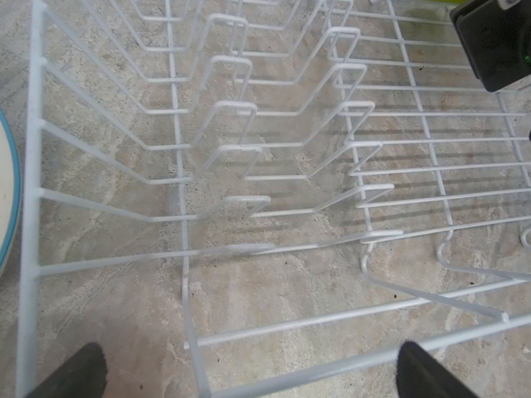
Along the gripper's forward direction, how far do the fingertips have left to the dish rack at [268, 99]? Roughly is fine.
About 22 cm
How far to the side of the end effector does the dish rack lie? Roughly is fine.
2 cm to the right
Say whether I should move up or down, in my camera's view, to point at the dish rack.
Up
